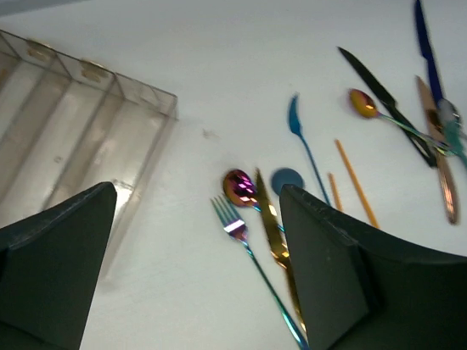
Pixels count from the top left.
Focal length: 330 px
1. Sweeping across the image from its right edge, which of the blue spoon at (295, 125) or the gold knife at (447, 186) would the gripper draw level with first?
the gold knife
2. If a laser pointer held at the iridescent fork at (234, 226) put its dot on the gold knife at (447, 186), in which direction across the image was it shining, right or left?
right
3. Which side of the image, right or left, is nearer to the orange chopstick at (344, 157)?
right
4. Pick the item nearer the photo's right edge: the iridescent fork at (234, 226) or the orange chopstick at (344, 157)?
the orange chopstick
